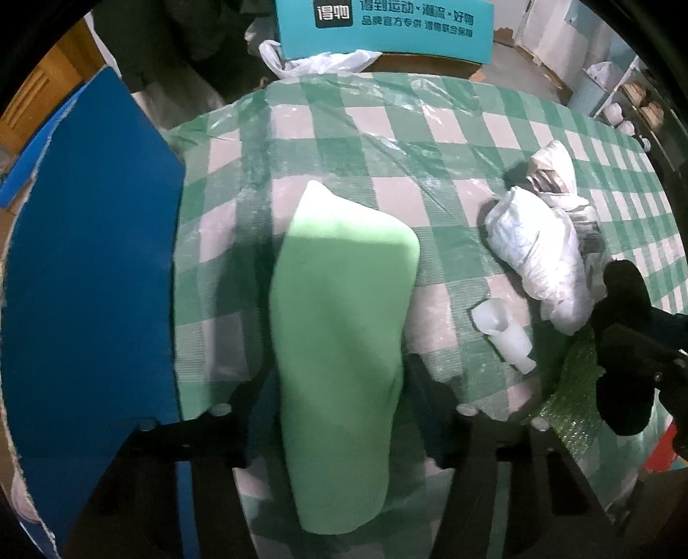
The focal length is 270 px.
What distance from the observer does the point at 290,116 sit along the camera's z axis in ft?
0.486

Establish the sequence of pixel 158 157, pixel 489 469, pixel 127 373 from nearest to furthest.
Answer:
pixel 489 469 → pixel 127 373 → pixel 158 157

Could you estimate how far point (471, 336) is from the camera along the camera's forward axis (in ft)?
0.432

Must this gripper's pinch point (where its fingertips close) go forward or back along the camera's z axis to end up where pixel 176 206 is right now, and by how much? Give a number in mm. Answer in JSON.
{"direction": "forward", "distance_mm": 21}

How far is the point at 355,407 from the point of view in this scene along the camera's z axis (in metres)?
0.102

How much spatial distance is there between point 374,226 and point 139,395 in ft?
0.477

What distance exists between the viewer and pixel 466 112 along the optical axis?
0.161 meters

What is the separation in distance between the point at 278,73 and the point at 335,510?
457mm

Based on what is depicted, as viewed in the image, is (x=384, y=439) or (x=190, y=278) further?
(x=190, y=278)

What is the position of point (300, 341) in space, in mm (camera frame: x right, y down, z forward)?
(-18, 22, 109)

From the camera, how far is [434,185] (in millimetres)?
151

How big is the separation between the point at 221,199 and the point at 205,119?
9.3 centimetres

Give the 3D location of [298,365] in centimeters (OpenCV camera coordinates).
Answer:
(-1.8, 3.1, 10.5)

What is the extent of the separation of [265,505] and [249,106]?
0.262 metres

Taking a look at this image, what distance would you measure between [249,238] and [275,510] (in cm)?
15.0

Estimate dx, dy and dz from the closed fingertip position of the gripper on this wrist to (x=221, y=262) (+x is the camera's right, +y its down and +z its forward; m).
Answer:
(-0.067, -0.050, 0.005)

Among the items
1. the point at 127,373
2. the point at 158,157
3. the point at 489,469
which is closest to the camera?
the point at 489,469

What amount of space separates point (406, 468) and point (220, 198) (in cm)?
18.9

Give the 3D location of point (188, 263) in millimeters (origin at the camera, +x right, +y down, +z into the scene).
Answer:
(-95, -16, 143)

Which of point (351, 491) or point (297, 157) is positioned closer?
point (351, 491)

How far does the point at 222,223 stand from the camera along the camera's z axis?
0.141 meters

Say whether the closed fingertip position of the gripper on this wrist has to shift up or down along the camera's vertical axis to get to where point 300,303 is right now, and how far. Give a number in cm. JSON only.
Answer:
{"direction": "up", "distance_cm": 2.9}

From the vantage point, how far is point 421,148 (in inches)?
6.13

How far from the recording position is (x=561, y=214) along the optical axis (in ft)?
0.375

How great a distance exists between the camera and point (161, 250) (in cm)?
13.2

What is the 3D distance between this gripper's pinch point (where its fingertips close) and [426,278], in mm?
61

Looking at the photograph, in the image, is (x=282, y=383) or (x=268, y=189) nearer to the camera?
(x=282, y=383)
